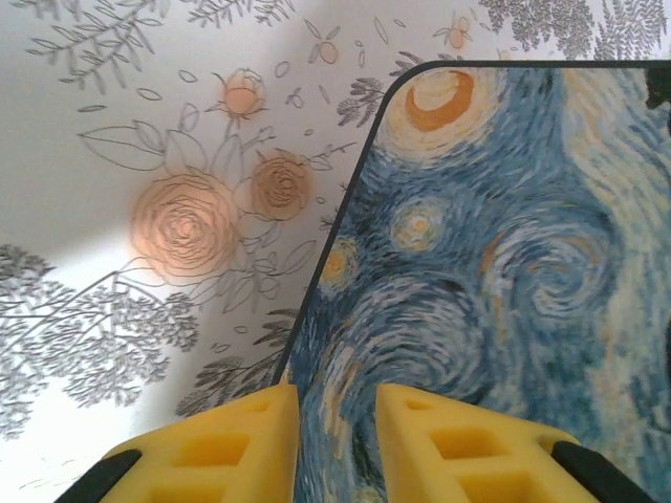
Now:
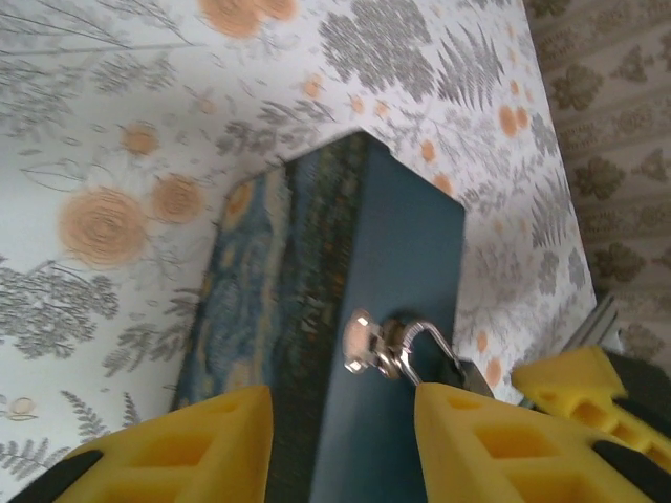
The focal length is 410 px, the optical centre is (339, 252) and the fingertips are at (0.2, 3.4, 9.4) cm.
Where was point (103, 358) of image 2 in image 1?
[175, 404]
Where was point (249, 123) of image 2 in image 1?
[379, 81]
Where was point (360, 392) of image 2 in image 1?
out of view
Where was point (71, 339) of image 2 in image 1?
[137, 379]
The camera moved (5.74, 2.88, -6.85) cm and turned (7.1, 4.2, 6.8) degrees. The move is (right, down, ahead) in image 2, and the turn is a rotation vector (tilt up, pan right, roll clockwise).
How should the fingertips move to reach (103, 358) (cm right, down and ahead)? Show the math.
Match in image 1: (175, 404)
Lens distortion: small
Corrected for the turn = (175, 404) rotated by (-7.1, -4.2, -6.8) degrees = (152, 494)
Shift in y = 494 - 358 = 136 px
Pixels from centre = 494 - 252 = 242 px
Depth = (focal length × move down - pixels from centre × move ahead) / shift = (410 × 2.88 - 242 × (-6.85)) / 136 = (1180.8 - (-1657.7)) / 136 = 2838.5 / 136 = 20.9 cm
Right of the camera ≈ -12.2 cm
Down from the camera ≈ 5.5 cm
Offset = (right, down, depth) - fingertips = (-12.2, 5.5, 20.9) - (0.2, 3.4, 9.4) = (-12.4, 2.1, 11.5) cm
Between the fingers? no
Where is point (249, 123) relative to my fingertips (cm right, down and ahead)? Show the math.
Match in image 1: (379, 81)
Lens distortion: small
Corrected for the turn = (379, 81) rotated by (-7.1, -4.2, -6.8) degrees = (331, 137)
Shift in x = 331 - 249 = 82 px
Pixels from centre = 331 - 339 = -8 px
Depth = (focal length × move right - pixels from centre × move ahead) / shift = (410 × 5.74 - (-8) × (-6.85)) / 82 = (2353.4 - 54.8) / 82 = 2298.6 / 82 = 28.0 cm
Right of the camera = (x - centre x) × depth / focal length = (249 - 339) × 28.0 / 410 = -6.1 cm
Down from the camera = (y - centre y) × depth / focal length = (123 - 252) × 28.0 / 410 = -8.8 cm
Offset = (right, down, depth) - fingertips = (-6.1, -8.8, 28.0) - (0.2, 3.4, 9.4) = (-6.3, -12.2, 18.6) cm
Between the fingers? no
